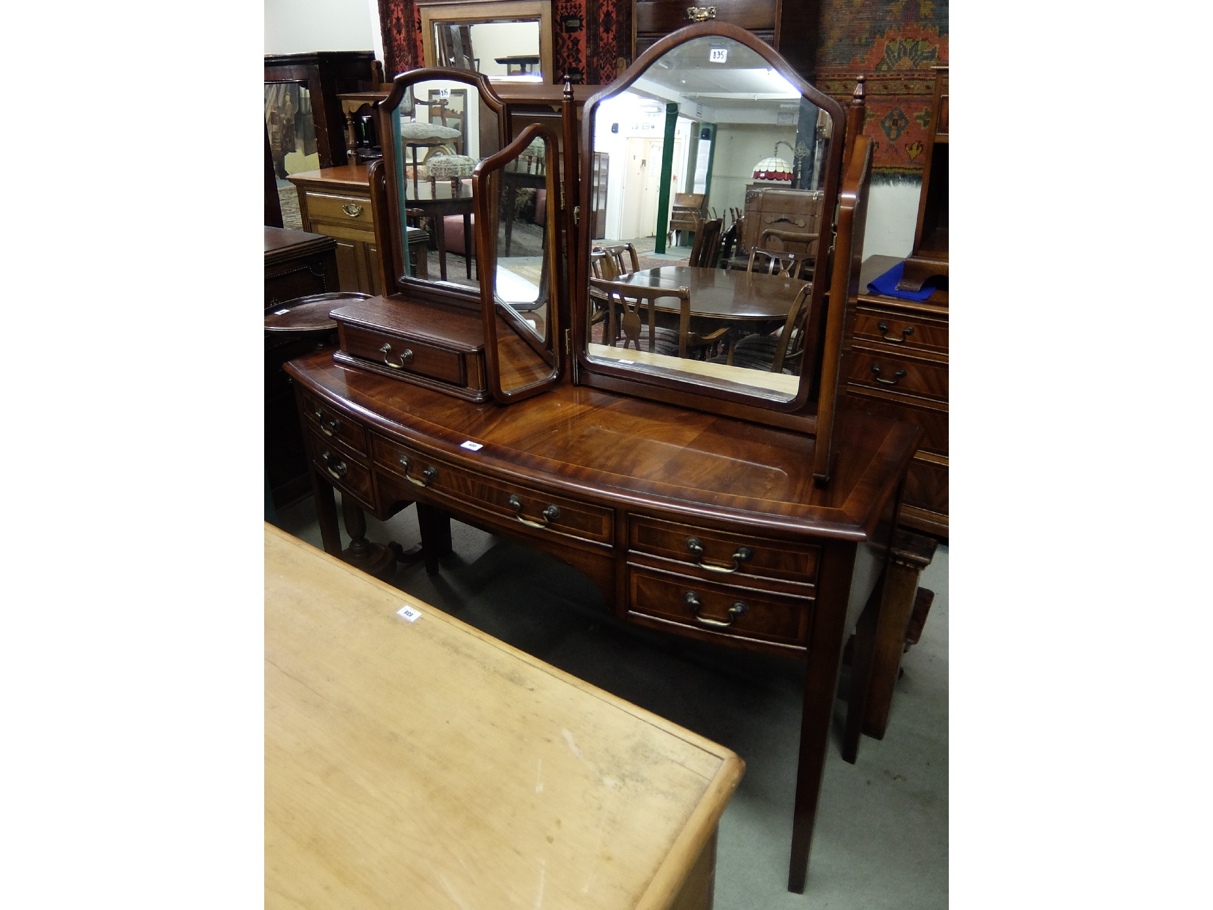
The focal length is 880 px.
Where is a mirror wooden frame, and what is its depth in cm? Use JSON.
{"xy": [679, 386], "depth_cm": 170.5}
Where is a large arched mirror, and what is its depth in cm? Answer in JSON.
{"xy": [762, 223], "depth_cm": 156.2}
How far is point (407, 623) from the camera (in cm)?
123.3
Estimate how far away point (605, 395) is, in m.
1.79
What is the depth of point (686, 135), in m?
1.61
